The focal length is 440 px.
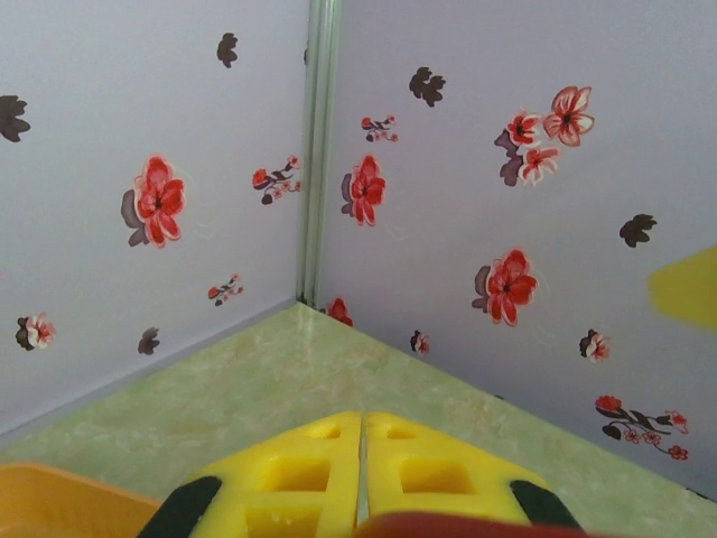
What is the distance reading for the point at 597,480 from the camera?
1.646 feet

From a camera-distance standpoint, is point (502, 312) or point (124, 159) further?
point (502, 312)

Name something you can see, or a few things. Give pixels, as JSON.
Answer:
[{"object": "blurred red strip", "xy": [448, 527]}]

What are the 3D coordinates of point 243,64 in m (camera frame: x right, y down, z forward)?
(-0.159, -0.282, 0.605)

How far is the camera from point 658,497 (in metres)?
0.489

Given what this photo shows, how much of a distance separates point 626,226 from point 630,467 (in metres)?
0.291

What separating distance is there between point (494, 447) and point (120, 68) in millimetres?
614

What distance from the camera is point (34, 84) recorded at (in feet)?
1.391

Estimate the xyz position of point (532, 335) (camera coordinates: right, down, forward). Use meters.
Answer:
(0.252, 0.097, 0.636)

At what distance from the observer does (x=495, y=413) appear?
589 mm

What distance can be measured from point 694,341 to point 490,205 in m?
0.296

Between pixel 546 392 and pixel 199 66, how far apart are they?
25.80 inches

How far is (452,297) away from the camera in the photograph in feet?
2.286

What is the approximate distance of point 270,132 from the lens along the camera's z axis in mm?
681

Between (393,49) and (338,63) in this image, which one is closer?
(393,49)

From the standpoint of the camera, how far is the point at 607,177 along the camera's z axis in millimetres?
530

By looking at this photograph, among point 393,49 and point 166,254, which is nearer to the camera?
point 166,254

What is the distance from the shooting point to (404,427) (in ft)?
0.269
